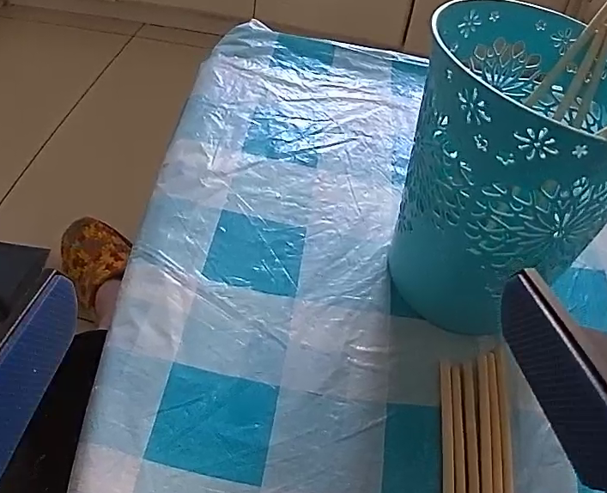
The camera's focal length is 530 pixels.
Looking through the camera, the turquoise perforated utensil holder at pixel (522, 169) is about 20.1 cm away.
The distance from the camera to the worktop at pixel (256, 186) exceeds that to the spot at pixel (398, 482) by 11.4 cm.
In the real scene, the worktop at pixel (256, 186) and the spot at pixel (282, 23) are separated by 97.6 cm, point to point.
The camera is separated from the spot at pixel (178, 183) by 34.2 cm.
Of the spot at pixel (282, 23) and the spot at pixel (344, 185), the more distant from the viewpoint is the spot at pixel (282, 23).
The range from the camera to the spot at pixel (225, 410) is 25.2 cm.
